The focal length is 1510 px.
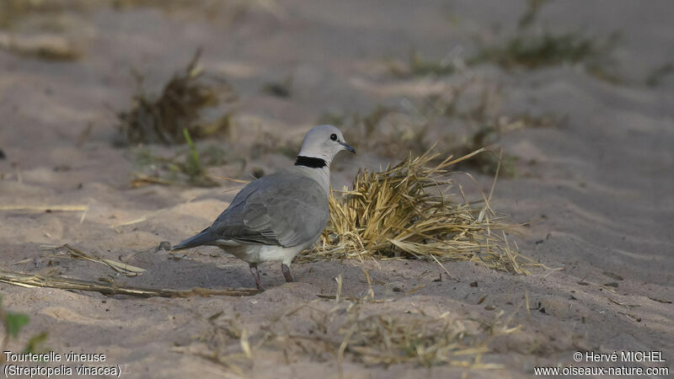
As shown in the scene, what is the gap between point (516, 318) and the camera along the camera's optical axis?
6.46 meters

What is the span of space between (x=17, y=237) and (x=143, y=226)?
91 cm

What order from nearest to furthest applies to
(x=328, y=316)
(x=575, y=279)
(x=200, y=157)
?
(x=328, y=316), (x=575, y=279), (x=200, y=157)

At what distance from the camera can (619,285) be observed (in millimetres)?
8477

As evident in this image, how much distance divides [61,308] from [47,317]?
183mm

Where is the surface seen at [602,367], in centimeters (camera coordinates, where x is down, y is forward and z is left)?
(69, 587, -104)

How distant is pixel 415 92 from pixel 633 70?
4441 millimetres

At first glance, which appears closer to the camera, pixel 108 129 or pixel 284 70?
pixel 108 129

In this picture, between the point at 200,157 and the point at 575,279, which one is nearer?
the point at 575,279

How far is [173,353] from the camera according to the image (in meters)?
5.66

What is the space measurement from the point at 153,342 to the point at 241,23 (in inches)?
616

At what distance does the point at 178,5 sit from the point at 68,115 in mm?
7202

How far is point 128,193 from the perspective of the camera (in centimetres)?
1099

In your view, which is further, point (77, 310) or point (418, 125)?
point (418, 125)

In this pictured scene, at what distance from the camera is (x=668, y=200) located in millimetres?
12359

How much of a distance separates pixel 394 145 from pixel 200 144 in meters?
1.74

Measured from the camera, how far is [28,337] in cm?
602

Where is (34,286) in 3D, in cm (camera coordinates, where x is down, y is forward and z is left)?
(46, 718, 144)

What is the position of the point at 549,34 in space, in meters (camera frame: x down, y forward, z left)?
(-1.91, 18.55, -2.62)

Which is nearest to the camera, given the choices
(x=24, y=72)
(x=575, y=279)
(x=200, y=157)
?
(x=575, y=279)

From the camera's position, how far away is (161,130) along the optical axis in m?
13.0

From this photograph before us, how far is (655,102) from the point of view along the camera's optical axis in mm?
17719

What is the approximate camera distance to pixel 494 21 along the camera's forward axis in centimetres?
2398
